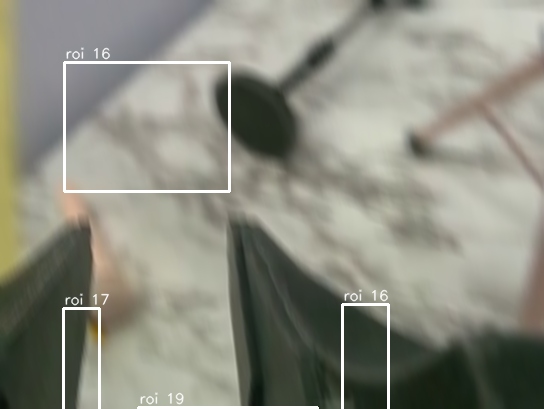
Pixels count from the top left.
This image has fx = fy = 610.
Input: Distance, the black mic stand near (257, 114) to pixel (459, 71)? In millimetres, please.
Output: 225 millimeters
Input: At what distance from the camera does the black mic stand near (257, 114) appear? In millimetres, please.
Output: 631 millimeters
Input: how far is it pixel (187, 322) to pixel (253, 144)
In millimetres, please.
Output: 209 millimeters
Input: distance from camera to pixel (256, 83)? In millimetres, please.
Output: 604 millimeters
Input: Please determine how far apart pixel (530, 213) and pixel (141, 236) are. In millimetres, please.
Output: 381 millimeters
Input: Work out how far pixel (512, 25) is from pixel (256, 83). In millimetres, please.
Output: 304 millimeters
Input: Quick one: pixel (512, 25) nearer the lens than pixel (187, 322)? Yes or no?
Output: no
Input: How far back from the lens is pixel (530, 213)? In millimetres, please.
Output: 540 millimeters
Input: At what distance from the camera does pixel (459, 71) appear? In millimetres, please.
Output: 677 millimeters
